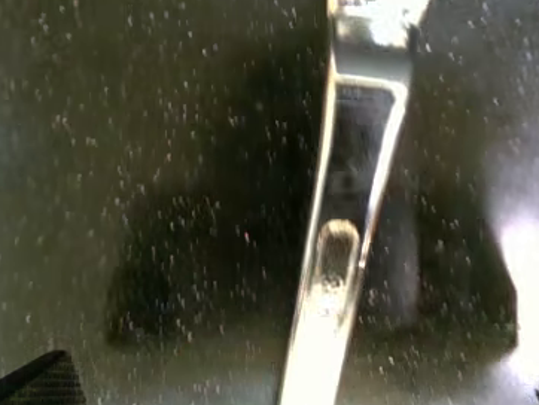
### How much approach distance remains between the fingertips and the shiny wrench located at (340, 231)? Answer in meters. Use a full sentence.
In the gripper's forward direction, the gap from the tips to the shiny wrench located at (340, 231) measures 0.014 meters.

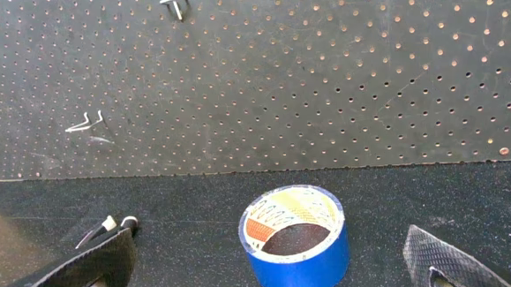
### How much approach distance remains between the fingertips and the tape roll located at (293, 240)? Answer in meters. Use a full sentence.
In the gripper's forward direction, the gap from the tips to the tape roll located at (293, 240) measures 0.136 meters.

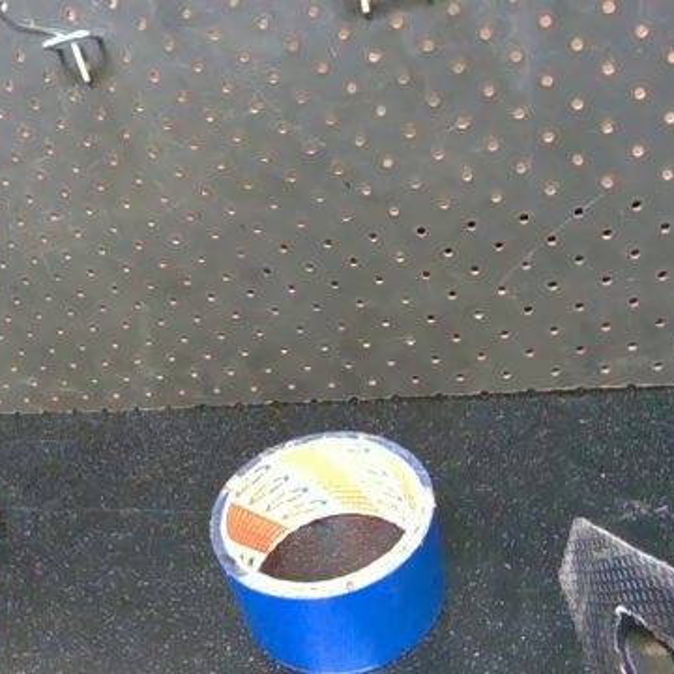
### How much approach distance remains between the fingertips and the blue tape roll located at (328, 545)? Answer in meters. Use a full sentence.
In the gripper's forward direction, the gap from the tips to the blue tape roll located at (328, 545) measures 0.139 meters.

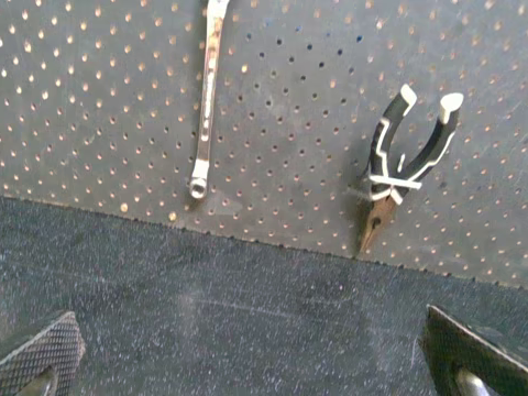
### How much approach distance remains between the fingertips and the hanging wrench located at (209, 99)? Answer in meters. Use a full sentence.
In the gripper's forward direction, the gap from the tips to the hanging wrench located at (209, 99) measures 0.250 meters.

